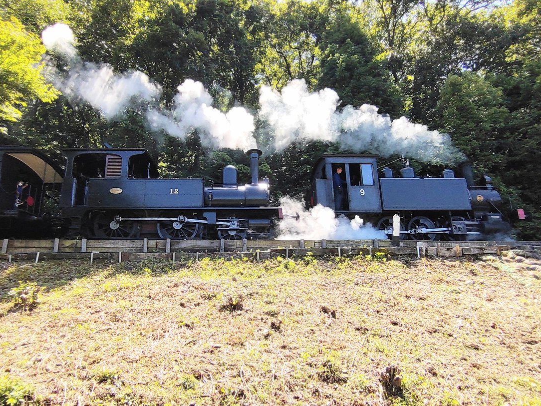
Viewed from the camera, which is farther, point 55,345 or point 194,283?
point 194,283

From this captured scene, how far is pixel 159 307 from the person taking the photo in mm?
5329

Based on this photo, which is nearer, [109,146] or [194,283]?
[194,283]

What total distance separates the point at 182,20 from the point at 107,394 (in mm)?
20659

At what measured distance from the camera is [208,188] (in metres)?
10.7

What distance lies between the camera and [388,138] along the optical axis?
50.7 ft

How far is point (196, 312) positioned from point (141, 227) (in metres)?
6.16

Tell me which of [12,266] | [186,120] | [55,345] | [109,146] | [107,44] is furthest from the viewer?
[107,44]

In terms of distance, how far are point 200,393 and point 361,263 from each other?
589 centimetres

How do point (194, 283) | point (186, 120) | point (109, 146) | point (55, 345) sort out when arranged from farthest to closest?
point (186, 120), point (109, 146), point (194, 283), point (55, 345)

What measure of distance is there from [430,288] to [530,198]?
1328 centimetres

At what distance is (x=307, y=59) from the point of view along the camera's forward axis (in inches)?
965

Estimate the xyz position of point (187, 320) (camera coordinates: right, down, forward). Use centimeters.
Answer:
(-124, 176, 481)

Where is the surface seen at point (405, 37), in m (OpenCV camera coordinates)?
(11.16, -13.68, 26.49)

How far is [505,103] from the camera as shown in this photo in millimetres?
17204

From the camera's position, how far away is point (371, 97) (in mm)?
17690

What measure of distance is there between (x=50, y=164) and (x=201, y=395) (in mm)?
10690

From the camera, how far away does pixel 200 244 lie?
29.8 ft

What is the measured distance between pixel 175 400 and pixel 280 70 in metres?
24.5

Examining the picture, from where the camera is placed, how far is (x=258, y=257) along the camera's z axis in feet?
28.0

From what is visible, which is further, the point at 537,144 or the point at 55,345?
the point at 537,144

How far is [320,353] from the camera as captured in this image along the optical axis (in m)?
4.01

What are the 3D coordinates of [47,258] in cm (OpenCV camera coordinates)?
(-574, 144, 835)
